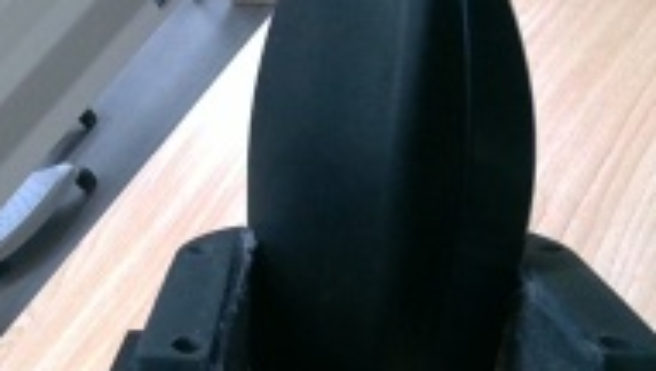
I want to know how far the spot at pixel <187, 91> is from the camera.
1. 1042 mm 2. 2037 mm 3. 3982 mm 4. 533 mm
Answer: 2
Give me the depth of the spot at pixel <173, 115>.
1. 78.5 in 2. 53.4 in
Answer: 1
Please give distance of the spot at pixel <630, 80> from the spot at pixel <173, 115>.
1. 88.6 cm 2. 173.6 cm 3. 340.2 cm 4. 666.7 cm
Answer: 2
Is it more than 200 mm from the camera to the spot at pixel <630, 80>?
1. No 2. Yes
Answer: 2
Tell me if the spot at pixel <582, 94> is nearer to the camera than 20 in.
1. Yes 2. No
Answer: 1
